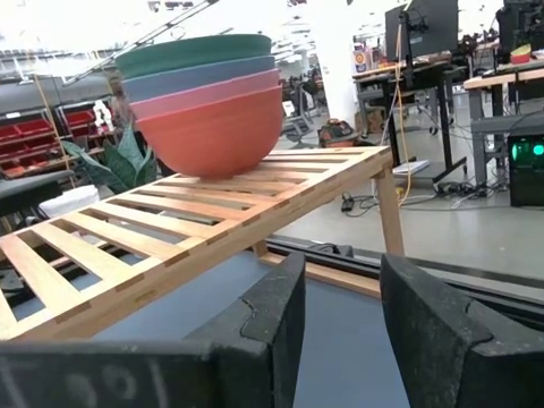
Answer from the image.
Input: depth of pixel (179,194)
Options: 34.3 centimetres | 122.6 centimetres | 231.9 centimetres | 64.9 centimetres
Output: 34.3 centimetres
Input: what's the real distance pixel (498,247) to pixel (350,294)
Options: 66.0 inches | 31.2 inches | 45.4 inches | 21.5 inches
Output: 66.0 inches
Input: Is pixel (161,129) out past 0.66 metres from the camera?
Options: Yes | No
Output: No
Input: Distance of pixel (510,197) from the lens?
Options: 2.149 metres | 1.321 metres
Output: 2.149 metres
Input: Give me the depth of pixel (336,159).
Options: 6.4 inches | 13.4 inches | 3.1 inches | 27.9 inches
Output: 13.4 inches
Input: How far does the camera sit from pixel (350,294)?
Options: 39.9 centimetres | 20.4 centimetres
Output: 39.9 centimetres
